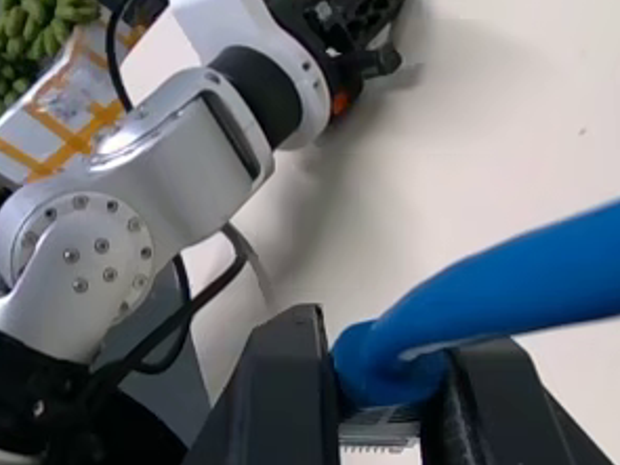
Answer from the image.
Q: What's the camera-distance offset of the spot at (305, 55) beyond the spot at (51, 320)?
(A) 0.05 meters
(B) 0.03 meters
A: A
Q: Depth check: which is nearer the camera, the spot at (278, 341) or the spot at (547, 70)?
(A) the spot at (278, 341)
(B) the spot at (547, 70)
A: A
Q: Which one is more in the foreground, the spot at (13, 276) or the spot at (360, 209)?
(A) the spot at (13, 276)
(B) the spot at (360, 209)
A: A
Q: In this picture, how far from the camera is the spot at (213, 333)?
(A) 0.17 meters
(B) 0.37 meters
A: B
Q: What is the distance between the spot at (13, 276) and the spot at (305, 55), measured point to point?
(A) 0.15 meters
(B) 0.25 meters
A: A
